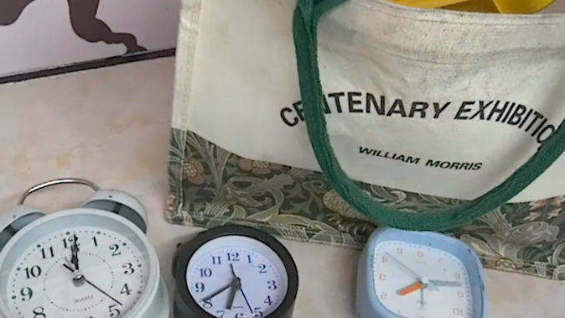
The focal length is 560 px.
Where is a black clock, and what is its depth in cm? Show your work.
Location: (233, 271)
Opposite edges: (173, 295), (296, 295)
Apparent size = 296 - 173 = 123 px
Actual size ≈ 8.3 cm
Distance from the camera = focal length × actual size / apparent size = 560 × 8.3 / 123 = 37.8 cm
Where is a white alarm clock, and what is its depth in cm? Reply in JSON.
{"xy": [77, 282], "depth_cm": 35.9}
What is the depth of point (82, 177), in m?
0.480
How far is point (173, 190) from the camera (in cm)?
44.6
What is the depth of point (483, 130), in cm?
35.1
